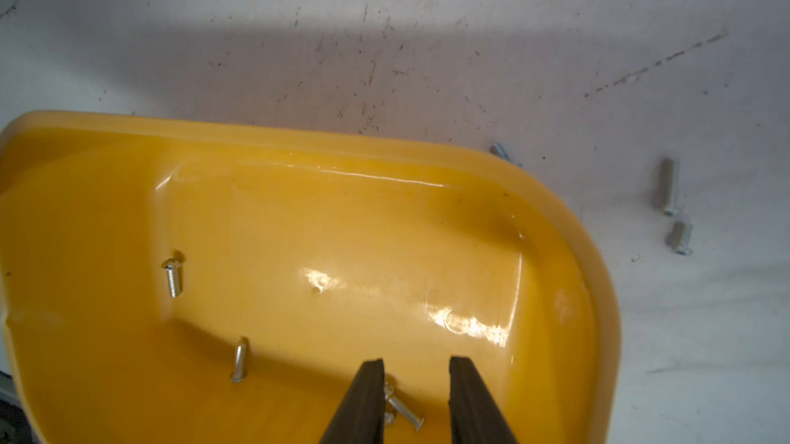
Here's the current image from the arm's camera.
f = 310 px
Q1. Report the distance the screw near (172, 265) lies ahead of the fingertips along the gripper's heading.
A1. 90 millimetres

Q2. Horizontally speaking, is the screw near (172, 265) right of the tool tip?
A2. no

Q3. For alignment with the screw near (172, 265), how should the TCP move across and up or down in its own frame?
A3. left 152 millimetres, down 30 millimetres

